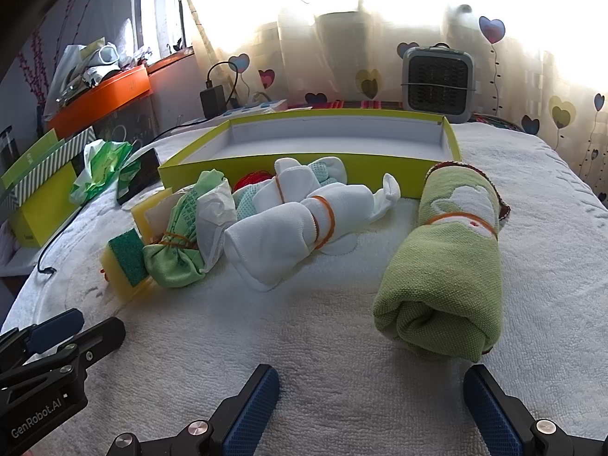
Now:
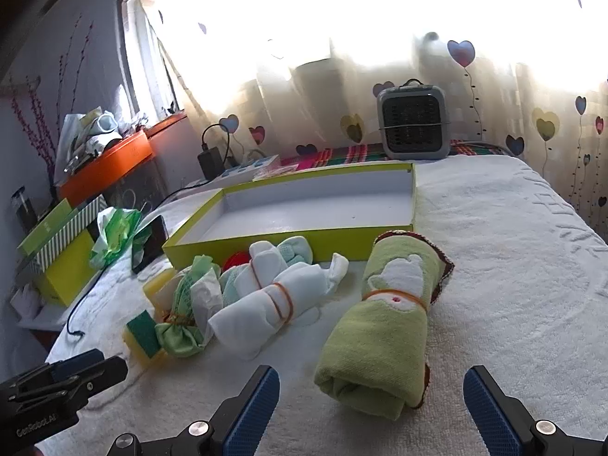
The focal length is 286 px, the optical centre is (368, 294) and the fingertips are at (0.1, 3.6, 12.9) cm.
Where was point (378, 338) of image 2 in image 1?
[464, 259]
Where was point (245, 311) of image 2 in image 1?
[278, 221]
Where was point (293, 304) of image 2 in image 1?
[335, 222]
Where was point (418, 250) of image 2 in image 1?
[483, 183]
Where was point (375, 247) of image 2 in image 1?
[431, 175]
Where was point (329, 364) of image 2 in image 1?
[409, 284]
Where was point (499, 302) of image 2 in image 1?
[544, 257]
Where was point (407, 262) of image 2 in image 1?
[476, 191]
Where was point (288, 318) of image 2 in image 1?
[324, 240]
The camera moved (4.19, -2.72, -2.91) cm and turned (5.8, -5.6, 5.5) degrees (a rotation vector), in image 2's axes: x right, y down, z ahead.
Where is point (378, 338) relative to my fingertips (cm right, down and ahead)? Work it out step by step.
In image 1: (464, 259)
Lens distortion: small
Corrected for the turn = (464, 259) rotated by (-5.8, 5.6, -5.5) degrees = (493, 277)
Shift in x = 493 − 378 = 115 px
Pixels from centre = 493 − 368 = 125 px
Depth = (focal length × move right − pixels from centre × move ahead) / shift = (286 × 4.19 − 125 × (-2.91)) / 115 = (1198.34 − (-363.75)) / 115 = 1562.09 / 115 = 13.6 cm
Right of the camera = (x − centre x) × depth / focal length = (378 − 368) × 13.6 / 286 = 0.5 cm
Down from the camera = (y − centre y) × depth / focal length = (338 − 294) × 13.6 / 286 = 2.1 cm
From the fingertips = (right, down, depth) − fingertips = (0.5, 2.1, 13.6) − (0.1, 3.6, 12.9) = (0.4, -1.5, 0.7) cm
Would the fingertips close on that exact spot? maybe
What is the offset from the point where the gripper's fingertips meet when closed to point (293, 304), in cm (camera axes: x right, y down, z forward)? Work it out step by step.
In image 1: (335, 222)
Lens distortion: small
Corrected for the turn = (335, 222) rotated by (-5.8, 5.6, -5.5) degrees = (358, 255)
Shift in x = 358 − 293 = 65 px
Pixels from centre = 358 − 368 = -10 px
Depth = (focal length × move right − pixels from centre × move ahead) / shift = (286 × 4.19 − (-10) × (-2.91)) / 65 = (1198.34 − 29.1) / 65 = 1169.24 / 65 = 18.0 cm
Right of the camera = (x − centre x) × depth / focal length = (293 − 368) × 18.0 / 286 = -4.7 cm
Down from the camera = (y − centre y) × depth / focal length = (304 − 294) × 18.0 / 286 = 0.6 cm
From the fingertips = (right, down, depth) − fingertips = (-4.7, 0.6, 18.0) − (0.1, 3.6, 12.9) = (-4.8, -3.0, 5.1) cm
Would the fingertips close on that exact spot? no
